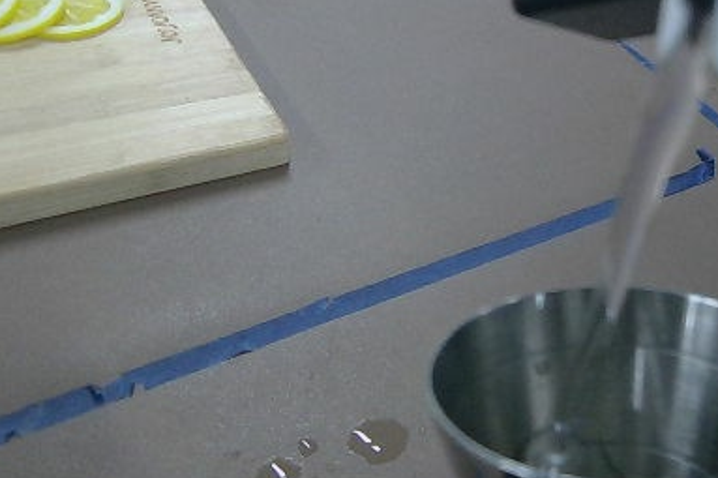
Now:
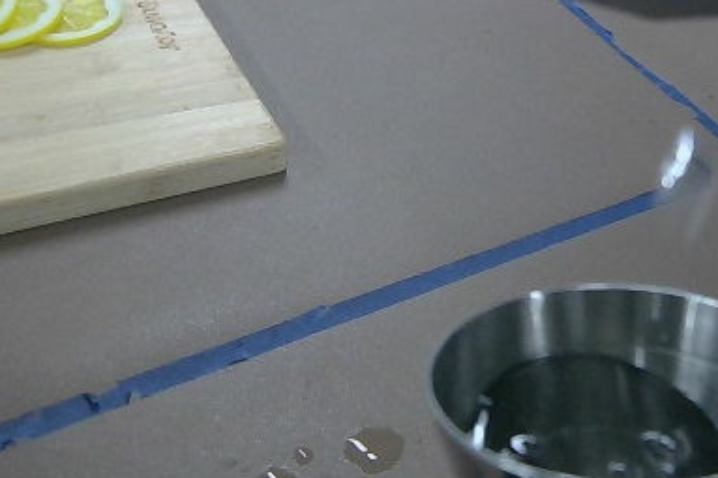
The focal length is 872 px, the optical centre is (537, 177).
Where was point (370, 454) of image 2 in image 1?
[374, 446]
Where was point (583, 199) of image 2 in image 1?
[587, 191]
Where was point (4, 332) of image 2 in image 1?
[7, 324]
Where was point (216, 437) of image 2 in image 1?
[220, 429]
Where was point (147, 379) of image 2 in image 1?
[151, 371]
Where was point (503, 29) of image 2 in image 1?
[505, 21]
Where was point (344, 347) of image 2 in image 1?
[347, 339]
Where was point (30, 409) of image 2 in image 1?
[34, 401]
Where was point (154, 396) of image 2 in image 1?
[158, 388]
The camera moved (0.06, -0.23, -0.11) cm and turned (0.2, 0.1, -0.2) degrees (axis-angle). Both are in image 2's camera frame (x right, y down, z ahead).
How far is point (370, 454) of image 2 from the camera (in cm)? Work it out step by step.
Match in image 1: (374, 446)
Lens distortion: small
With the camera's turn undone = (374, 446) rotated by (-0.2, -0.1, 0.2) degrees = (371, 449)
Shift in y = 449 - 454 = -5 px, too small to triangulate
Depth by eye ≈ 30.4 cm
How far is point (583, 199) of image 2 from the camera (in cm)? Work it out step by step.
Match in image 1: (587, 191)
Lens distortion: small
With the camera's turn undone = (587, 191) rotated by (-0.2, -0.1, 0.2) degrees = (585, 194)
Shift in y = 194 - 199 = -5 px, too small to triangulate
Depth by eye ≈ 43.3 cm
